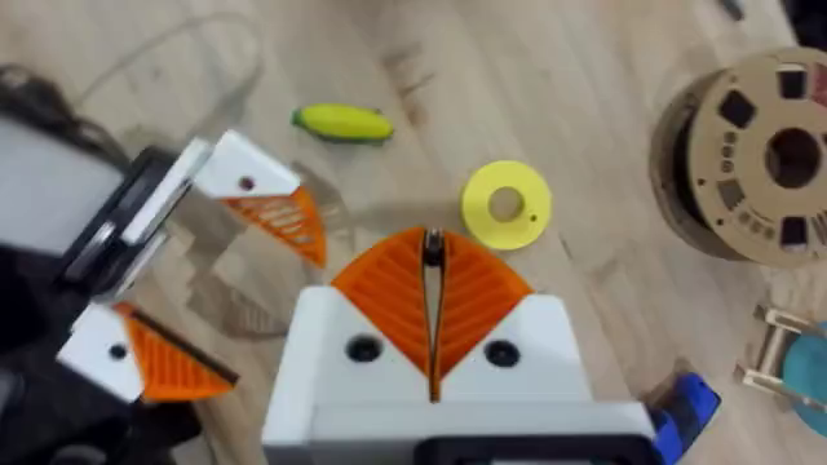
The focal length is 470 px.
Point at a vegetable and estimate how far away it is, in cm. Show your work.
Location: (343, 123)
Edges: (291, 121), (391, 125)
Size in pixels = √((391 - 291)² + (125 - 121)²) = 100 px
Actual size ≈ 9.3 cm
Distance = focal length · actual size / size in pixels = 470 · 9.3 / 100 = 43.7 cm
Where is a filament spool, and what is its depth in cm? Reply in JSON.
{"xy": [761, 154], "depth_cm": 43.0}
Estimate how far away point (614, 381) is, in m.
0.50
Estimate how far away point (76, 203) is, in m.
0.25
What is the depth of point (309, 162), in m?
0.46
